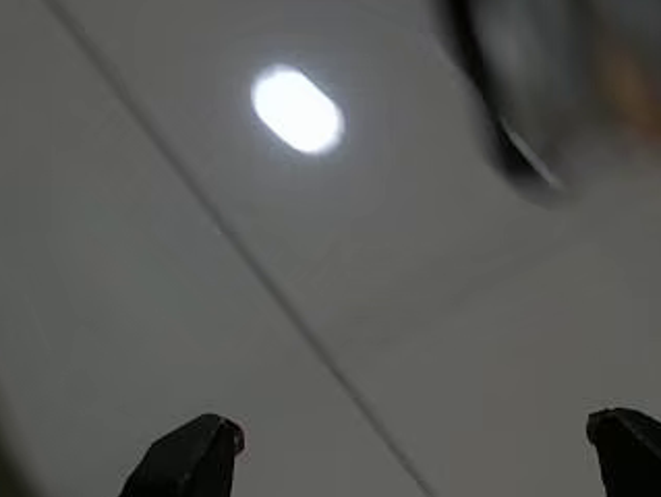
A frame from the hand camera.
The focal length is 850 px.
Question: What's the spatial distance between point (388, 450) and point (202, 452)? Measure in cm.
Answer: Around 61.6 cm.

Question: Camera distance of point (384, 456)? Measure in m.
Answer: About 0.689 m.

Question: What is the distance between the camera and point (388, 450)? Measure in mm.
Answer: 687 mm, roughly.

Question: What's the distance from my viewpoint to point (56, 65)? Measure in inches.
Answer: I'd say 22.7 in.

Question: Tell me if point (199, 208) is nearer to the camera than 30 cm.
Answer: No

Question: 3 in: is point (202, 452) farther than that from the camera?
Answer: Yes

